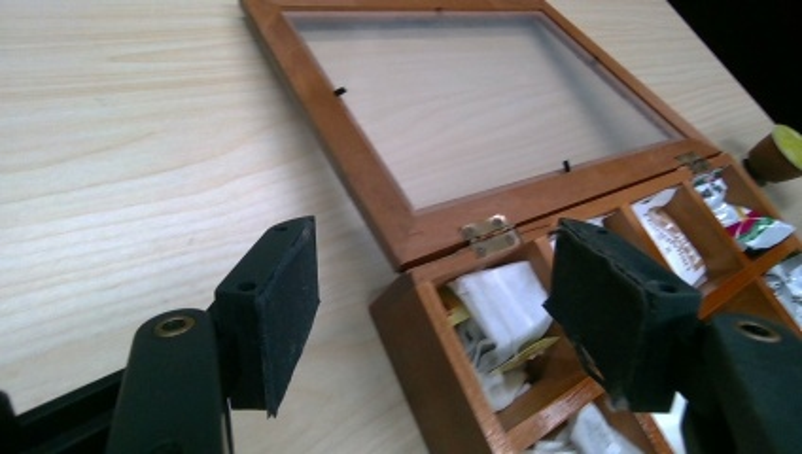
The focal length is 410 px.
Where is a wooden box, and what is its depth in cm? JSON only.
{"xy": [494, 133], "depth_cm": 27.6}
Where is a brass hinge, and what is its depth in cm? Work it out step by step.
Location: (490, 233)
Edge pixels: (485, 220), (496, 253)
Size in pixels = √((496 − 485)² + (253 − 220)²) = 35 px
Real size ≈ 1.5 cm
Distance = focal length × real size / size in pixels = 410 × 1.5 / 35 = 17.6 cm
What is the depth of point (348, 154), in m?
0.178
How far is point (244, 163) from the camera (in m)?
0.200
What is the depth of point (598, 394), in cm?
15.0
